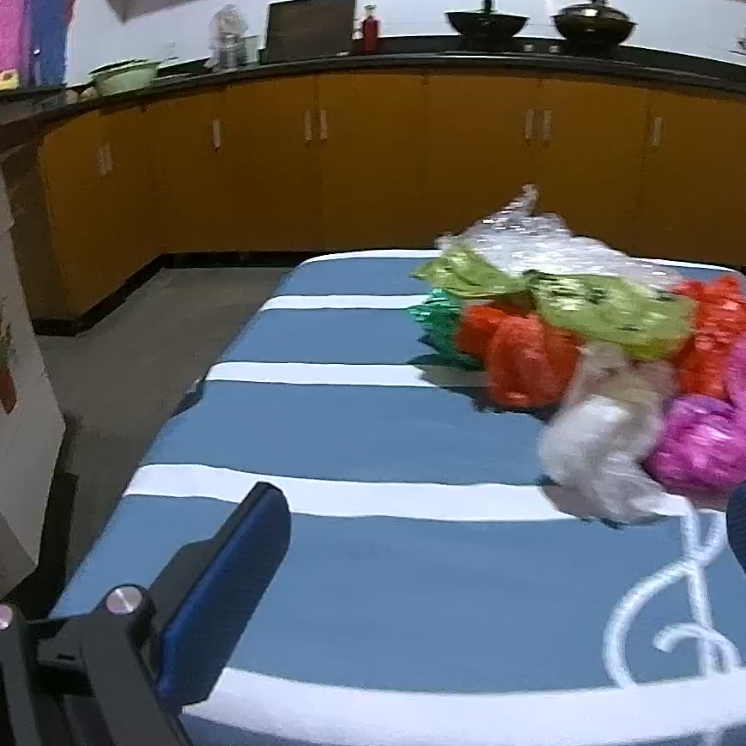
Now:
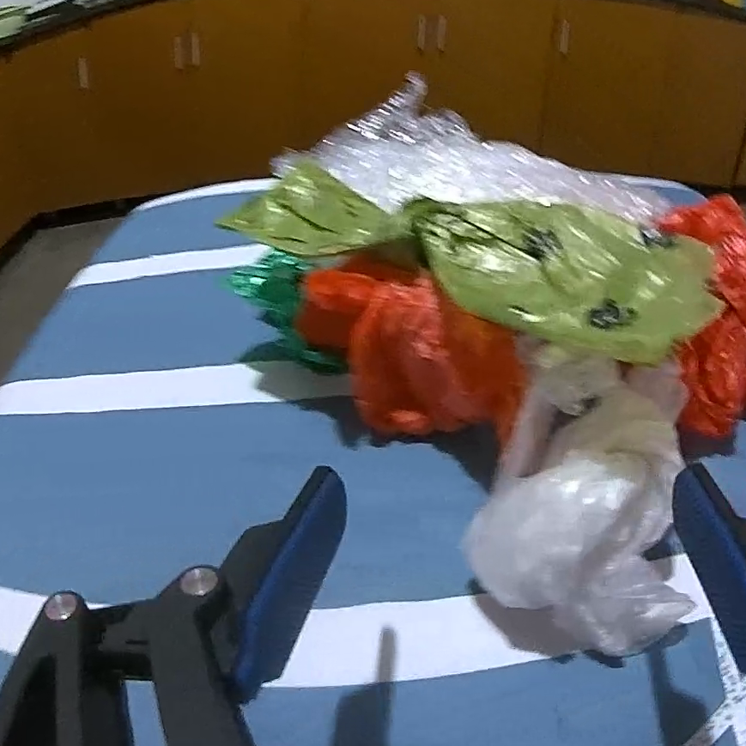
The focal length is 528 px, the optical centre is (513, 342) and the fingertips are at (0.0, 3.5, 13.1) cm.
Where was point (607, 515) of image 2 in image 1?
[607, 423]
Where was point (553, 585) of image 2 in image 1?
[581, 461]
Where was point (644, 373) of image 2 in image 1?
[646, 366]
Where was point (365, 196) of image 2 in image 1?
[498, 267]
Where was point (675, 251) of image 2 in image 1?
[671, 302]
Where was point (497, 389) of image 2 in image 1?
[568, 374]
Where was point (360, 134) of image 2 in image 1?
[491, 226]
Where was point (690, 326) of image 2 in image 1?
[669, 337]
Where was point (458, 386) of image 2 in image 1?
[548, 375]
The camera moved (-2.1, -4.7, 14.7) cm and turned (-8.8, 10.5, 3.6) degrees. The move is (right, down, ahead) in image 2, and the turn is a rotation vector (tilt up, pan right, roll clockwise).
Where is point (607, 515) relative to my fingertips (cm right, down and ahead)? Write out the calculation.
In image 1: (607, 423)
Lens distortion: small
Without the rotation = (607, 423) rotated by (8.8, -10.5, -3.6) degrees = (511, 338)
Parallax in y = 338 - 515 = -177 px
Pixels from centre = 338 - 342 = -4 px
Depth = (focal length * move down - pixels from centre * move ahead) / parallax = (528 * (-4.7) - (-4) * 14.7) / (-177) = (-2481.6 - (-58.8)) / (-177) = -2422.8 / (-177) = 13.7 cm
Right of the camera: about 2.6 cm
Down from the camera: about 4.7 cm
From the fingertips = (right, down, depth) - fingertips = (2.6, 4.7, 13.7) - (0.0, 3.5, 13.1) = (2.6, 1.2, 0.6) cm
Between the fingers? maybe
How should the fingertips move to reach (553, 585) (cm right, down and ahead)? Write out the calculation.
In image 1: (581, 461)
Lens distortion: too large to triangulate
Estimated depth: about 13.3 cm
Right of the camera: about 1.1 cm
Down from the camera: about 6.6 cm
From the fingertips = (right, down, depth) - fingertips = (1.1, 6.6, 13.3) - (0.0, 3.5, 13.1) = (1.1, 3.1, 0.2) cm
Between the fingers? no
